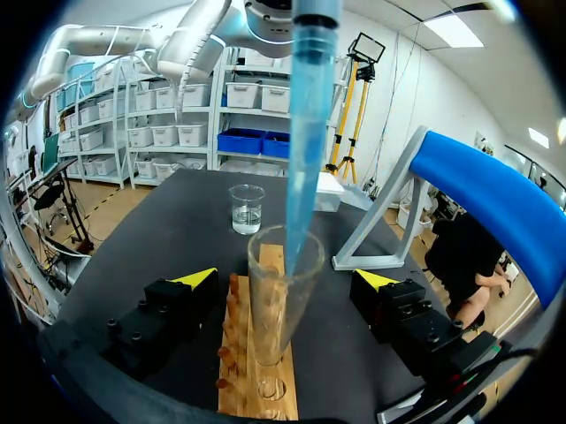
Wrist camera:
distance from camera to the spot at (x=328, y=210)? Answer in metres. A rough figure will do.
0.5 m
distance from camera to the spot at (x=213, y=86)? Answer in metres. A rough figure will do.
1.4 m
distance from camera to the spot at (x=387, y=134)? Answer in metres. A rough figure will do.
2.1 m
distance from camera to the spot at (x=334, y=155)? Answer in metres. A rough figure will do.
1.6 m
